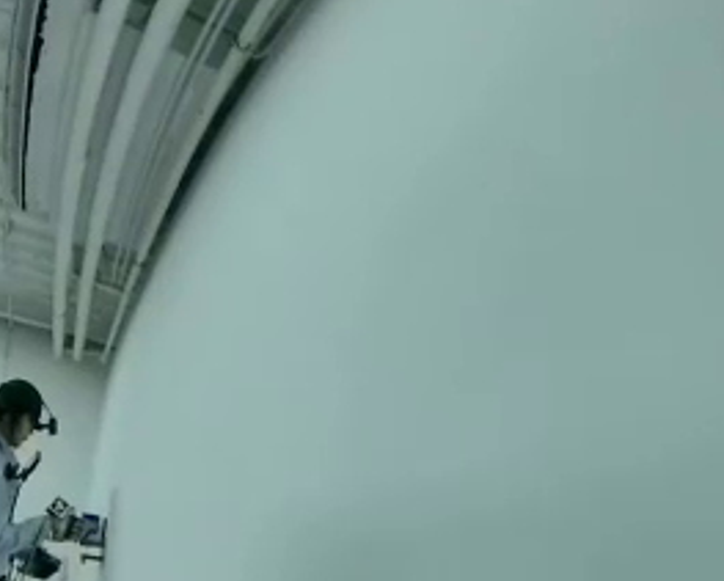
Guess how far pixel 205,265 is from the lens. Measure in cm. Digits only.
91
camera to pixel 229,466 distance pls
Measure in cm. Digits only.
42
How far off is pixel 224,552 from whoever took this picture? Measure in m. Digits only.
0.36
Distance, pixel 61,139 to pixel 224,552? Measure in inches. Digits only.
87
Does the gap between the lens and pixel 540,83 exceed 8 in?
yes
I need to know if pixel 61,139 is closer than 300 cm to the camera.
yes
